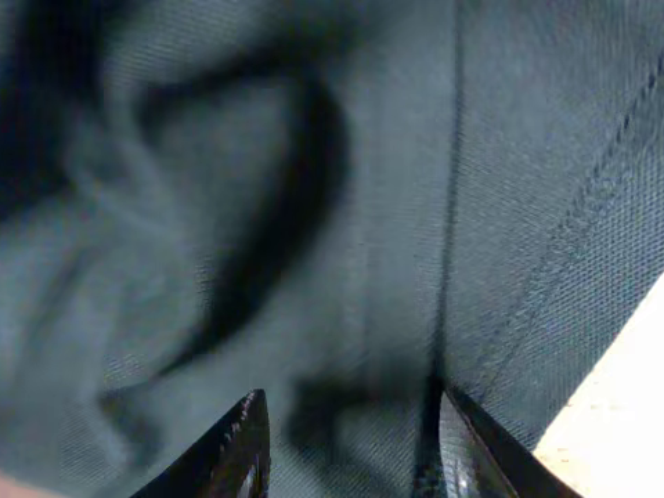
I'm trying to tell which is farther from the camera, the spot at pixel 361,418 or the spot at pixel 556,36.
the spot at pixel 361,418
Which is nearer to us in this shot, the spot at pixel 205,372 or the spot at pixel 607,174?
the spot at pixel 607,174
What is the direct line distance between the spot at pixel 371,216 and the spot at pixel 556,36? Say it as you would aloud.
five centimetres
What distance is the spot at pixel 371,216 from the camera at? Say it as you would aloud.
ten centimetres
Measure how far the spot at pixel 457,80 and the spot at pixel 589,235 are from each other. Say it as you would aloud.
four centimetres
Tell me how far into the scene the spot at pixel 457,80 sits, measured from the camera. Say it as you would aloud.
eight centimetres
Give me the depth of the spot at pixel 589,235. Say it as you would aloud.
eight centimetres
